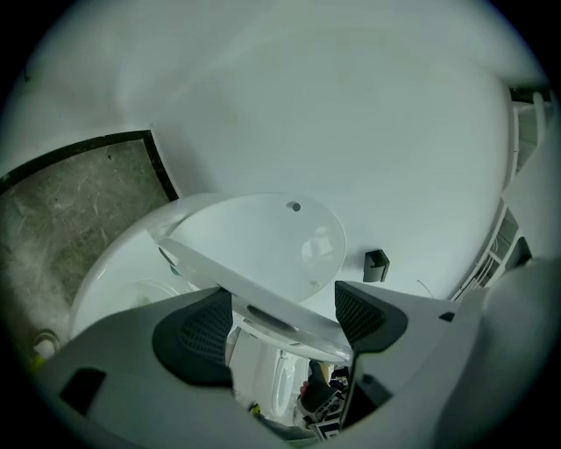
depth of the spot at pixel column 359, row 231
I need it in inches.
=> 21.8 inches
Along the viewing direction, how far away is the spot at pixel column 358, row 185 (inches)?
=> 17.8 inches
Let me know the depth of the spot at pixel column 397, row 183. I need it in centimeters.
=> 41.1 centimeters
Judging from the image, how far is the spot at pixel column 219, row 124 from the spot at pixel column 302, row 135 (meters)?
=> 0.321 meters
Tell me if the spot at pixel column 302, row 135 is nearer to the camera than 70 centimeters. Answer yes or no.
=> yes
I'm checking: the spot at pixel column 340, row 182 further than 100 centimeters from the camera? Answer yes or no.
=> no
